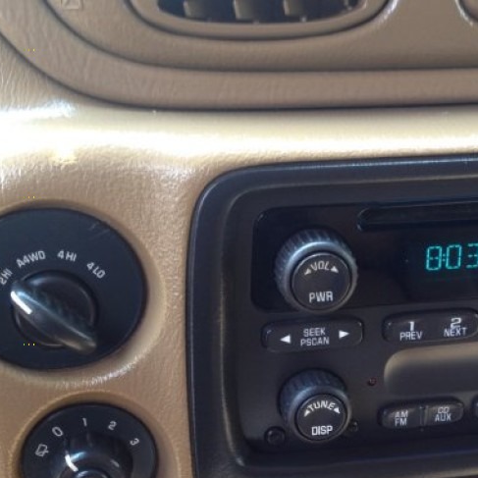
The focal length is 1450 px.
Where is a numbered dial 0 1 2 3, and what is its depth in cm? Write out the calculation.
Position in the image: (88, 460)
Edges: (22, 467), (155, 453)
Span in pixels = √((155 − 22)² + (467 − 453)²) = 134 px
Actual span ≈ 5.1 cm
Distance from the camera = focal length × actual span / span in pixels = 1450 × 5.1 / 134 = 55.2 cm
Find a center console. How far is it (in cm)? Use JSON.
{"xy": [457, 403], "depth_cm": 59.2}
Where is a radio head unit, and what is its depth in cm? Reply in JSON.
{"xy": [456, 306], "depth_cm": 56.7}
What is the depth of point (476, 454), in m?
0.61
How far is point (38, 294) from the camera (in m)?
0.51
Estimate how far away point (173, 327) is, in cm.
53.5
